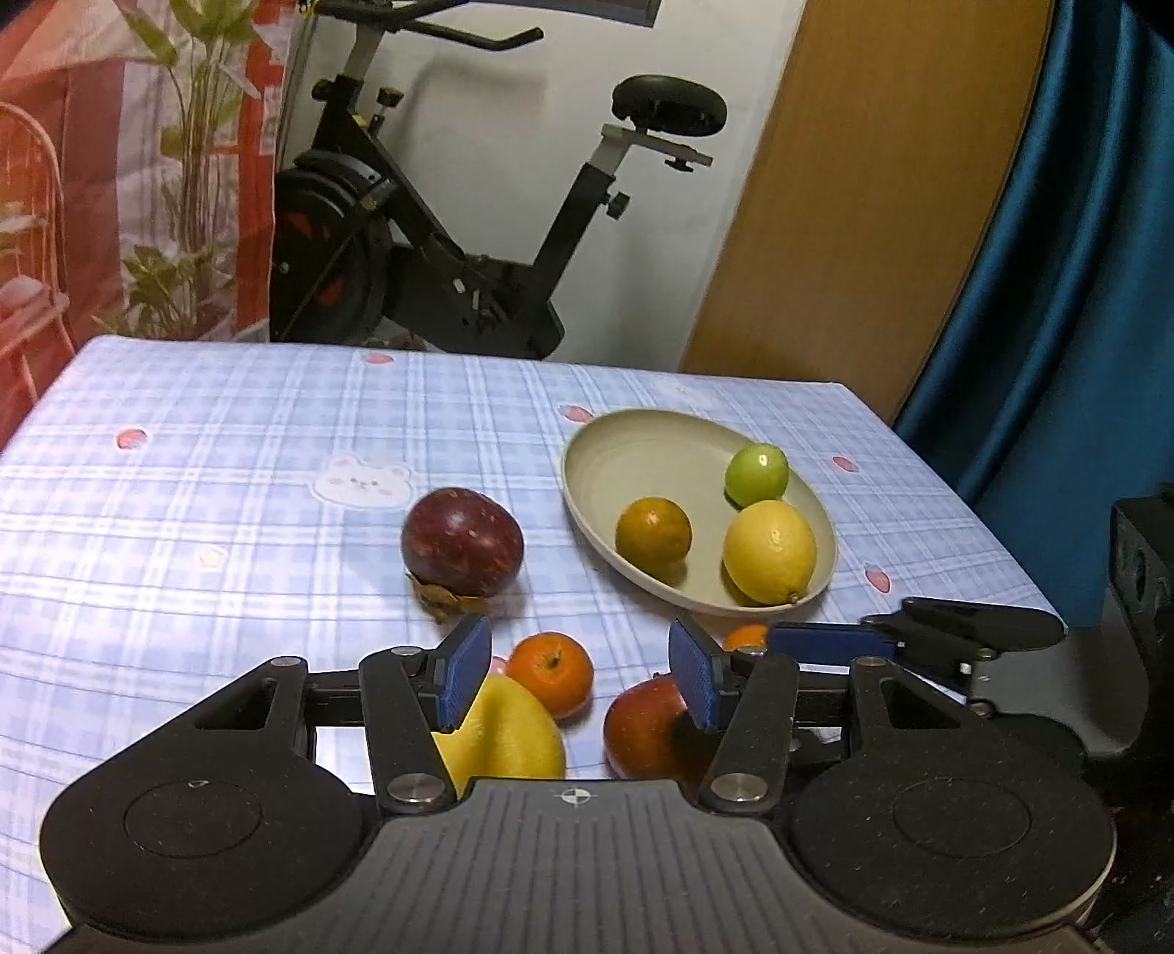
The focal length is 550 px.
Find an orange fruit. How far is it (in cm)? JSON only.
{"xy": [548, 664], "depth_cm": 22.4}
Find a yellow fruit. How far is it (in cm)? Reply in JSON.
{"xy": [768, 551], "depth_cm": 28.7}
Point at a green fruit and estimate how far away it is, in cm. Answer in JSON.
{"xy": [756, 475], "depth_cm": 36.2}
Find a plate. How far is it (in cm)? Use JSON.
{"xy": [621, 459], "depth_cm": 39.0}
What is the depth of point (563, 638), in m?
0.237
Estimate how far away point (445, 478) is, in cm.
34.6
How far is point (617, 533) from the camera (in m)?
0.305
